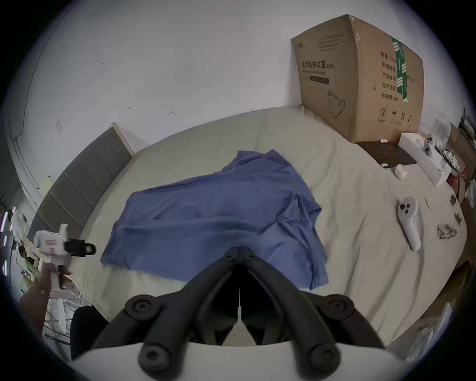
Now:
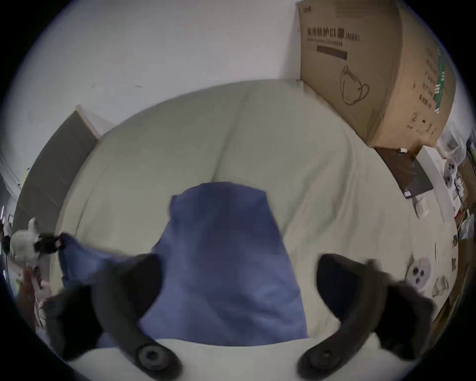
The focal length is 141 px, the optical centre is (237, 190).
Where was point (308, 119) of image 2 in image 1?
[306, 131]
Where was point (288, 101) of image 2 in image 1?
[293, 121]
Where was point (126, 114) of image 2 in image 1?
[160, 135]
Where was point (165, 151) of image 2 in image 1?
[212, 155]
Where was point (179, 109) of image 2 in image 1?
[214, 131]
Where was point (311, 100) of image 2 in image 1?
[309, 119]
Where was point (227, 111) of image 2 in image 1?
[252, 131]
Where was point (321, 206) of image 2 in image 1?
[316, 173]
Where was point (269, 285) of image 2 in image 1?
[292, 208]
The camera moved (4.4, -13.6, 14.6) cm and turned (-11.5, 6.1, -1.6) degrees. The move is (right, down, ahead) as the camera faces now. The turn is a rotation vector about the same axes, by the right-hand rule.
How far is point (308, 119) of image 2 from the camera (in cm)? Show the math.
In image 1: (306, 131)
Lens distortion: too large to triangulate
Depth by eye ≈ 32.5 cm
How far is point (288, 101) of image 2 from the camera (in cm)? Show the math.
In image 1: (293, 121)
Lens distortion: too large to triangulate
Depth by eye ≈ 39.5 cm
